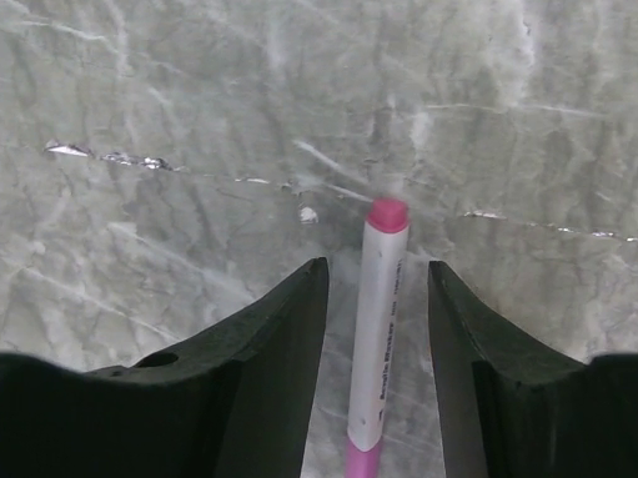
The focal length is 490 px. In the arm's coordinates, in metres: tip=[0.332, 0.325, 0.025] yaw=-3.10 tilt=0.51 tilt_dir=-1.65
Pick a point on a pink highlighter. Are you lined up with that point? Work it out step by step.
Pink highlighter: pixel (387, 221)
Where the gripper would land: (375, 270)
Offset right in the picture ≈ 0.005 m
Offset up in the picture ≈ 0.016 m
Picture right, in the arm's axes = (cos(yaw), sin(yaw)) = (cos(-3.10), sin(-3.10)) = (-0.999, -0.042)
Picture up, in the arm's axes = (-sin(yaw), cos(yaw)) = (0.042, -0.999)
Move = offset right × picture right + offset up × picture up = 0.005 × (-0.999, -0.042) + 0.016 × (0.042, -0.999) = (-0.004, -0.016) m
New position = tip + move = (0.332, 0.325) + (-0.004, -0.016) = (0.328, 0.309) m
Distance to move = √((-0.004)² + (-0.016)²) = 0.016 m
Lined up (within 0.02 m)? 0.016 < 0.02, so yes
